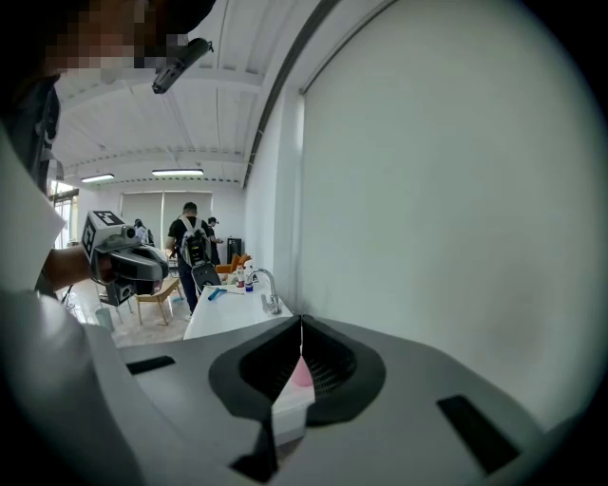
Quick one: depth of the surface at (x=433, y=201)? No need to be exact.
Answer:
11 inches.
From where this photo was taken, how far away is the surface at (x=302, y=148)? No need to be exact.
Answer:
38 inches.
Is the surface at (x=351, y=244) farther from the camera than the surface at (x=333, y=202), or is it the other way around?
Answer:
The surface at (x=333, y=202).
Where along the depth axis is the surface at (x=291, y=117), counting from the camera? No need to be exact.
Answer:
36 inches.
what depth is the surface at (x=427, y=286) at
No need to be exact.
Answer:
12 inches.
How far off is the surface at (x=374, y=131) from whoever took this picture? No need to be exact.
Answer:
17 inches.
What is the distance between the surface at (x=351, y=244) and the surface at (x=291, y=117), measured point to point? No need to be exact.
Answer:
43 inches.
